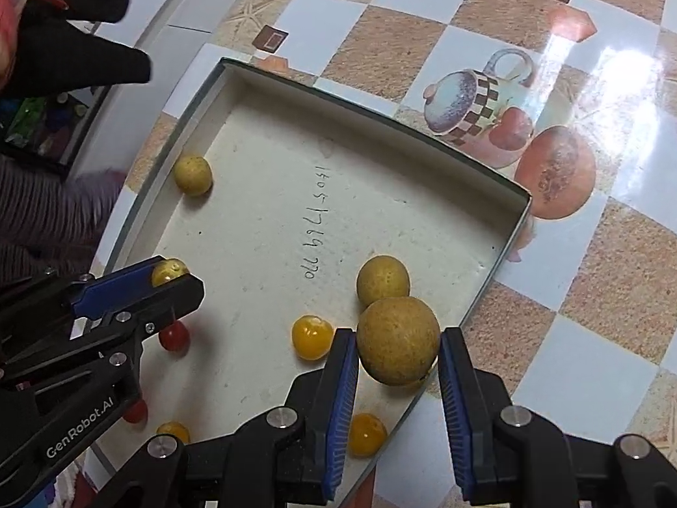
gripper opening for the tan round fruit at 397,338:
2.4 centimetres
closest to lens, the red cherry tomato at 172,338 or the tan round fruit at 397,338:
the tan round fruit
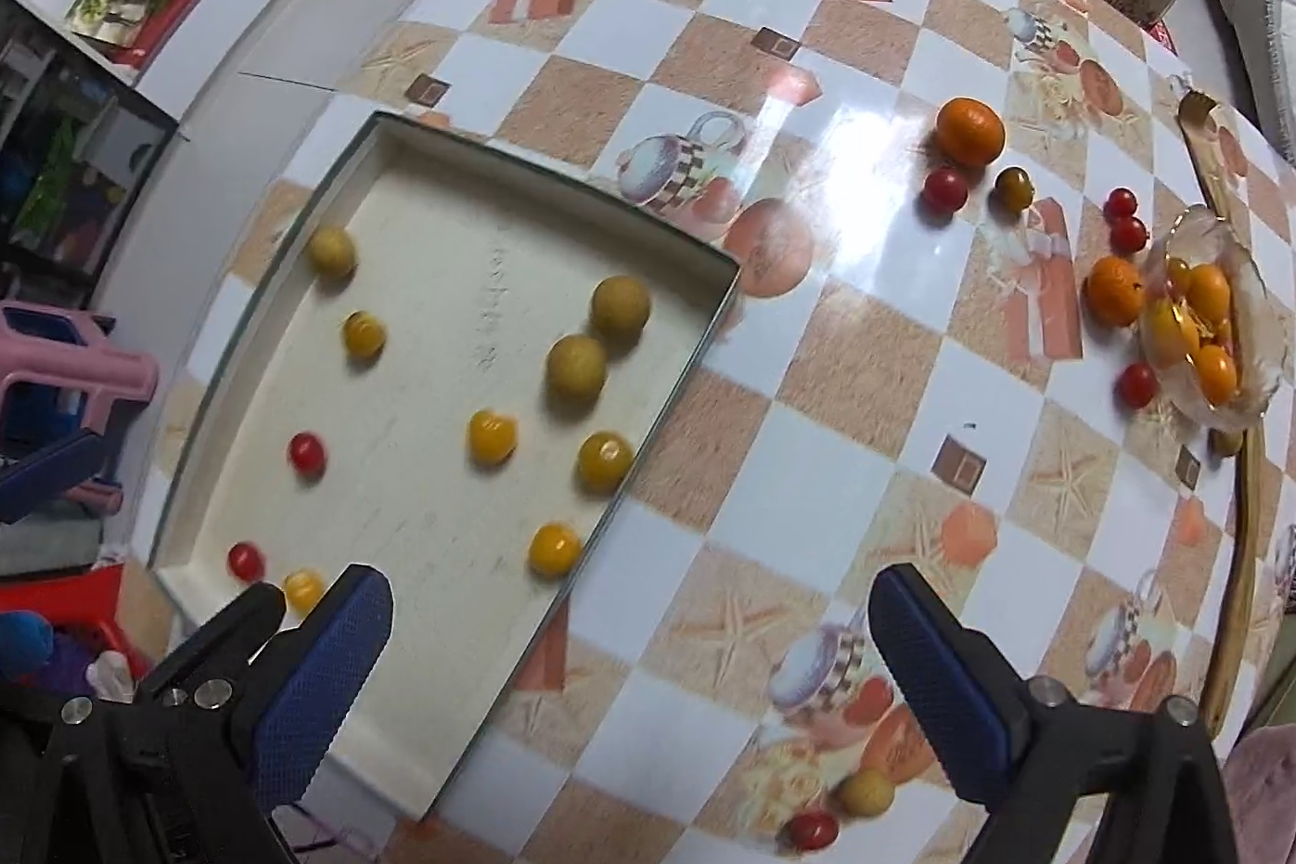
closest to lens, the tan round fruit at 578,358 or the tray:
the tan round fruit
